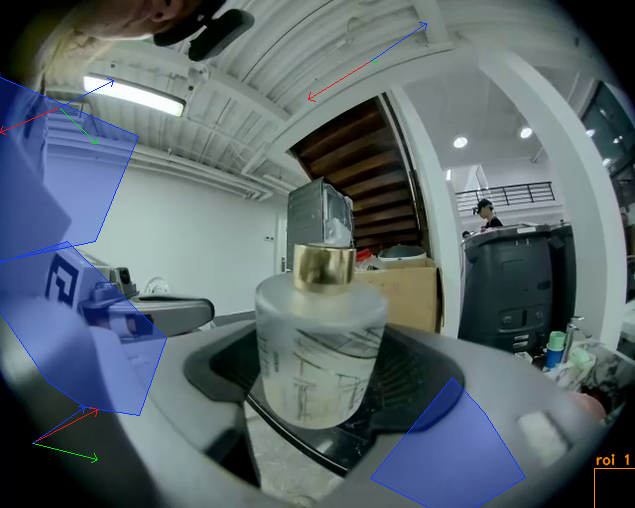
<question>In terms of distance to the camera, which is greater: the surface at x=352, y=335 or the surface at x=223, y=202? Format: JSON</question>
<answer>{"result": "surface at x=223, y=202"}</answer>
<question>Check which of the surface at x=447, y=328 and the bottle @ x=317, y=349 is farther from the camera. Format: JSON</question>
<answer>{"result": "surface at x=447, y=328"}</answer>
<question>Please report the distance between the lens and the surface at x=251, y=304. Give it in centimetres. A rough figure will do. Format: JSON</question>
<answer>{"result_cm": 260}</answer>
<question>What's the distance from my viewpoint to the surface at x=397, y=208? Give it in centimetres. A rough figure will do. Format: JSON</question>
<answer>{"result_cm": 207}</answer>
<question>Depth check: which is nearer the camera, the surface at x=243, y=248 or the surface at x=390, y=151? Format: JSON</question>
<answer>{"result": "surface at x=390, y=151"}</answer>
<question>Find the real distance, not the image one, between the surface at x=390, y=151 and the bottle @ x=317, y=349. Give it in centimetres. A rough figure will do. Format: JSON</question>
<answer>{"result_cm": 206}</answer>
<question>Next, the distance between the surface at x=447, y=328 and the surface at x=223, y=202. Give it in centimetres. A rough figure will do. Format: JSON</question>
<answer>{"result_cm": 318}</answer>
